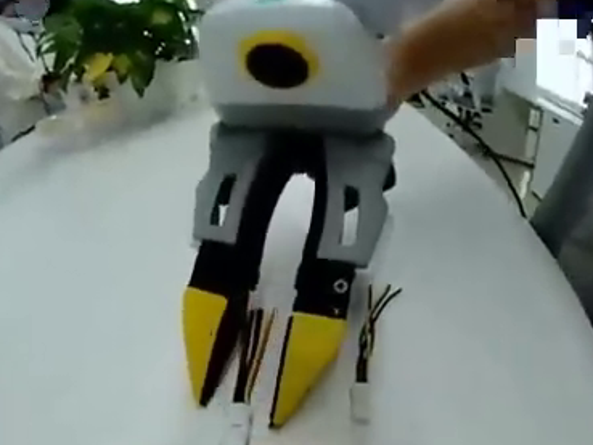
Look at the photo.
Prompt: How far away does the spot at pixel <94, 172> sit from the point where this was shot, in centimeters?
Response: 39.8 centimeters

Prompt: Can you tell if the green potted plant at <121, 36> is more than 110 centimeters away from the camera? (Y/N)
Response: N

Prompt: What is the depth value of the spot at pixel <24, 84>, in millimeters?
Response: 934 millimeters

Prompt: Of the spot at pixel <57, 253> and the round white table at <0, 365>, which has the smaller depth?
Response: The round white table at <0, 365>

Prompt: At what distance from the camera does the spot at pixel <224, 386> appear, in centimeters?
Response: 13.8 centimeters

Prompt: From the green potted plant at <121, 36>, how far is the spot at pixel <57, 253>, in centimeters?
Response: 46.8 centimeters

